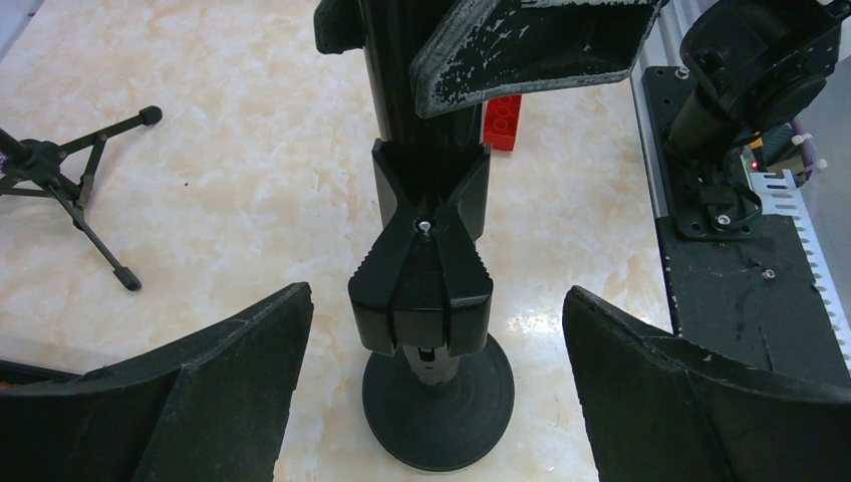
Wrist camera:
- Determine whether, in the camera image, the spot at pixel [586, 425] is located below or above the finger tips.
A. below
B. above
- A
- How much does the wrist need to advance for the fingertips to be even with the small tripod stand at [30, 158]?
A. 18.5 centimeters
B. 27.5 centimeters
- A
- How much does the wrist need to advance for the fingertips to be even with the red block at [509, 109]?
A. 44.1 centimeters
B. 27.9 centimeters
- B
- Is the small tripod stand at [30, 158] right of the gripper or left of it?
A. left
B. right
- A
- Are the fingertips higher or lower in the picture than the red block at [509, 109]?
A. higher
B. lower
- B
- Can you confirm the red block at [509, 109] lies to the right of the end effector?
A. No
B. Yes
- B
